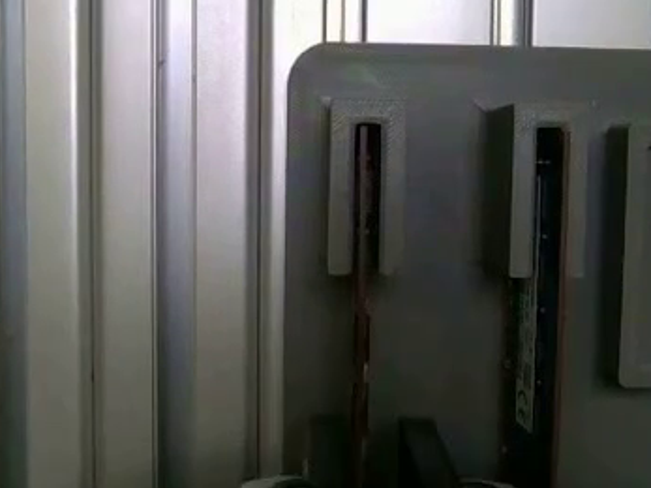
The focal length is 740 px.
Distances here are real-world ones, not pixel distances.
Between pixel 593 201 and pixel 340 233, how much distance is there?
0.197ft

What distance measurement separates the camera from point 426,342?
0.17 meters

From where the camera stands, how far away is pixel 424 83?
16.3 cm

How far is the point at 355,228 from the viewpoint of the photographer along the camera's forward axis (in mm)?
150

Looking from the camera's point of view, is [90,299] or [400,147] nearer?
[400,147]

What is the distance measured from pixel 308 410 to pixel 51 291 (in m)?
0.07

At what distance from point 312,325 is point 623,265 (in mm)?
70

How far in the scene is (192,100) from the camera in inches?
6.78

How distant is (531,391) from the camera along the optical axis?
157mm

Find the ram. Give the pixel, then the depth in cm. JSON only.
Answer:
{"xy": [364, 280], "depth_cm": 15.4}

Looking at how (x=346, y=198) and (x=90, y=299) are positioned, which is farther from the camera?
(x=90, y=299)

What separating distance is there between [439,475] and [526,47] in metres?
0.10

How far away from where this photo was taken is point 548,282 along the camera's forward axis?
0.15 m

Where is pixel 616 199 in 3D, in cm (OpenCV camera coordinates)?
(6.4, -1.0, 16.4)

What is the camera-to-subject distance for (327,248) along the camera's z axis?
15.5 centimetres

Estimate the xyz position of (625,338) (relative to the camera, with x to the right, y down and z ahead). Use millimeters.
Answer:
(66, 21, 163)

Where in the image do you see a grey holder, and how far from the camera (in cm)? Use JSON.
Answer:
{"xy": [430, 91], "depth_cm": 16.3}

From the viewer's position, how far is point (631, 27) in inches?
6.78
